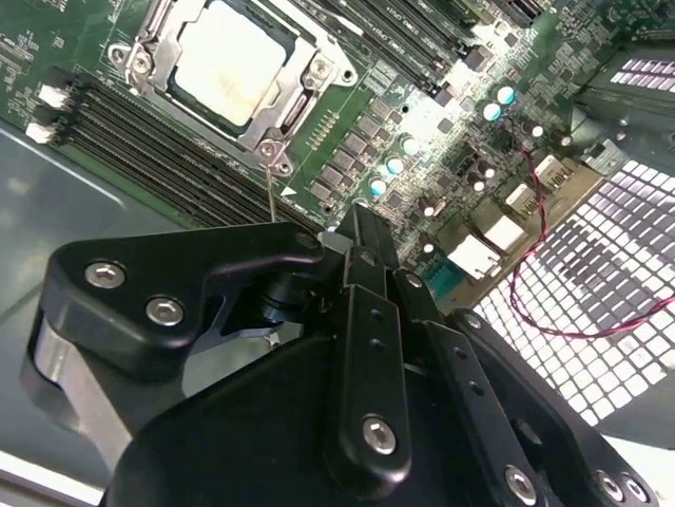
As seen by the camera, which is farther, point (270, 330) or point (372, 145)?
point (372, 145)

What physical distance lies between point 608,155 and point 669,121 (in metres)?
0.037

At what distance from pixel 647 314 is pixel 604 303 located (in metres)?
0.018

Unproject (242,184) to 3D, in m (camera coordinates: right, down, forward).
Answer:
(-0.051, -0.036, 0.227)

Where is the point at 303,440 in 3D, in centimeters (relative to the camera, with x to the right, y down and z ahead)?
(-0.5, 2.9, 6.4)

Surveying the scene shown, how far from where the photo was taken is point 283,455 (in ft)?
0.198

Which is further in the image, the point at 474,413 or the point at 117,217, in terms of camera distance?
the point at 117,217

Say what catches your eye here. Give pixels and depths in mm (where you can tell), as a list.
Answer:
- cpu [230,59]: 193 mm
- socket [283,130]: 212 mm
- thin wire lever [271,195]

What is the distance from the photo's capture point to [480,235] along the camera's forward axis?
21.3 centimetres

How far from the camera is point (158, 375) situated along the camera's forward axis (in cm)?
6.9

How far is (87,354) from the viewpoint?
68 millimetres

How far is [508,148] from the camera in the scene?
0.204 meters

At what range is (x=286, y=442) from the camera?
6.3 cm

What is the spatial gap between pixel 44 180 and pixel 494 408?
0.738 ft

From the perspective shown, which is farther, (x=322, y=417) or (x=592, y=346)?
(x=592, y=346)

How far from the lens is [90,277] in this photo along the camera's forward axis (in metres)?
0.069

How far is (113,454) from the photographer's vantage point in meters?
0.064

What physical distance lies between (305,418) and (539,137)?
0.197 meters
